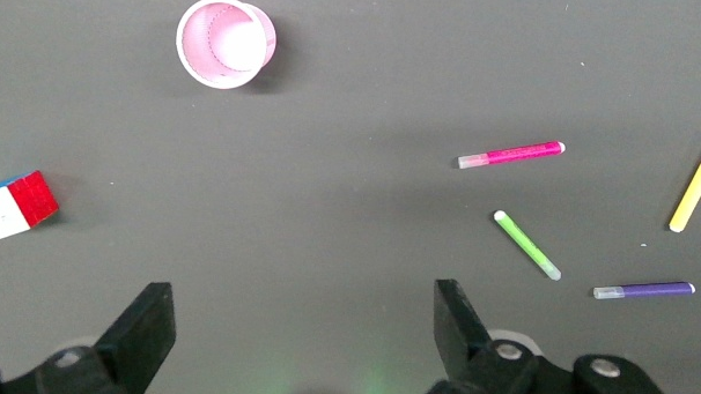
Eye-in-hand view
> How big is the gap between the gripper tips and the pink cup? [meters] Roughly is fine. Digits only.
0.43
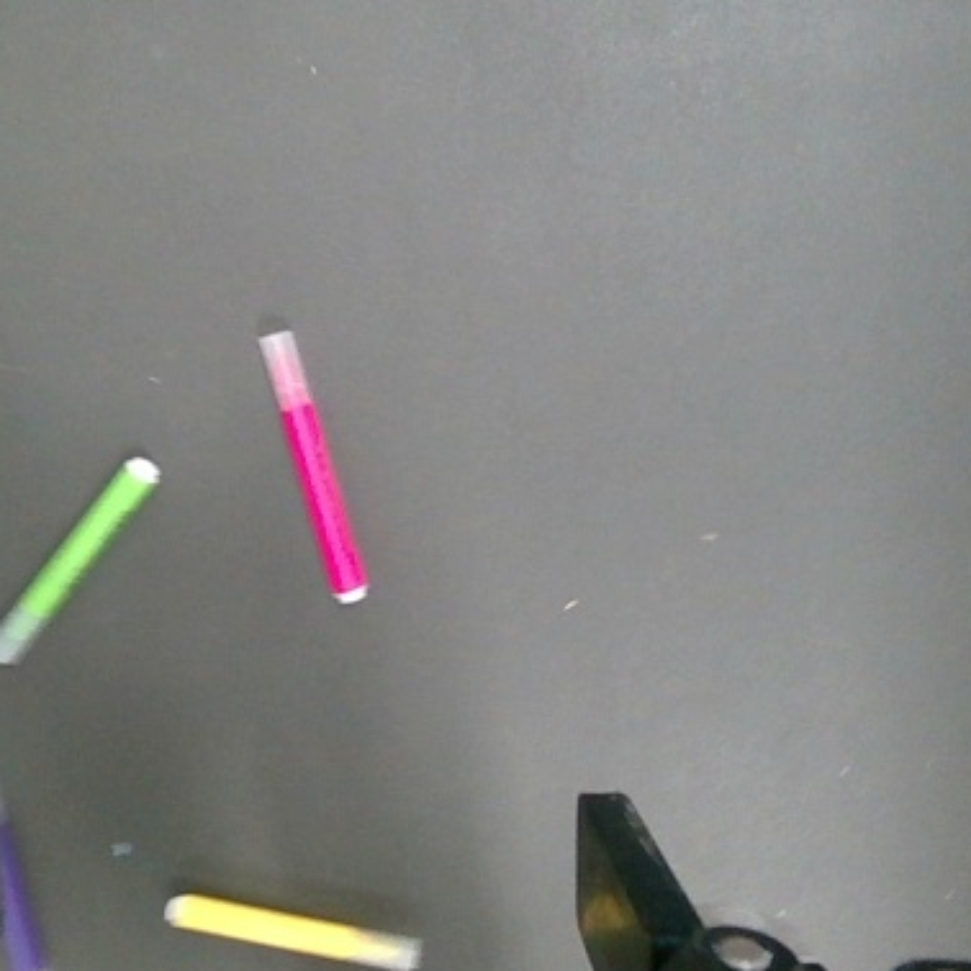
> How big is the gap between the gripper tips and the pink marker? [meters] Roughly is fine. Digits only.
0.32
